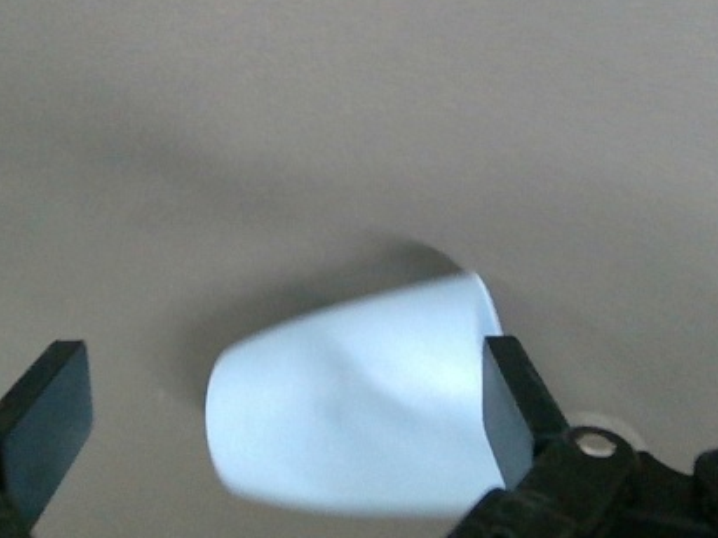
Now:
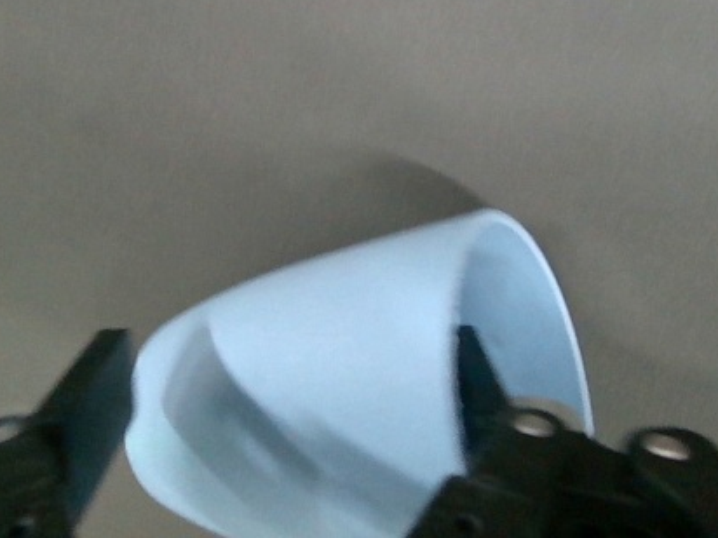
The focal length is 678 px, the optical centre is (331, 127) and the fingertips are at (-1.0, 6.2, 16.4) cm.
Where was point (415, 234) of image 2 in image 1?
[417, 289]
